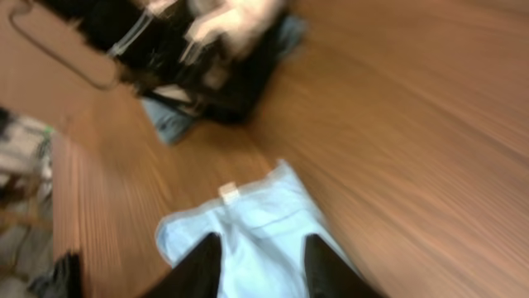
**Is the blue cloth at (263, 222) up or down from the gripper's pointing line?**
Down

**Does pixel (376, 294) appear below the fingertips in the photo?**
Yes

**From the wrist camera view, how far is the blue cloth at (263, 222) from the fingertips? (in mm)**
236 millimetres

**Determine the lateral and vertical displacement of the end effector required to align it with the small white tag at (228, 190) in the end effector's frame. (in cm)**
Left by 5 centimetres, down by 15 centimetres

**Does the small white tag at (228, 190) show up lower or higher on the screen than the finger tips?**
Higher

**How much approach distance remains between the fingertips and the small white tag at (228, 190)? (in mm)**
267 millimetres

